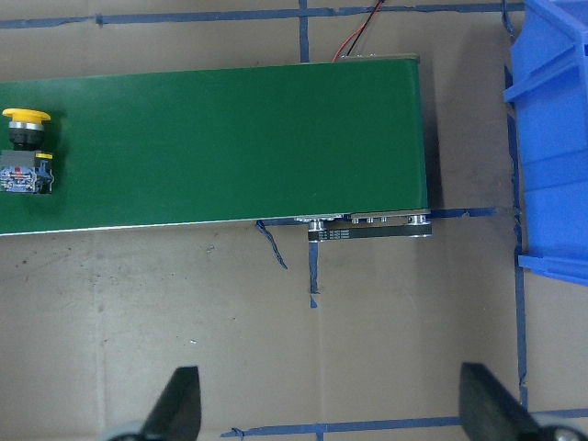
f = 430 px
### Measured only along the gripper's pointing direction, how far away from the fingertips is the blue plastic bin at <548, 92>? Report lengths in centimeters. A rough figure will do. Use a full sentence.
The approach depth from the fingertips to the blue plastic bin at <548, 92> is about 28 centimeters.

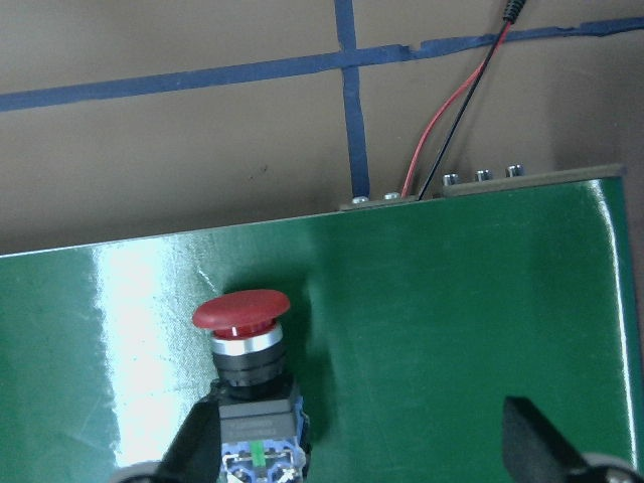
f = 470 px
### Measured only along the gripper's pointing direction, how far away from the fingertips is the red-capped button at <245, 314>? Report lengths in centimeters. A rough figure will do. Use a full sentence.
The approach depth from the fingertips to the red-capped button at <245, 314> is about 3 centimeters.

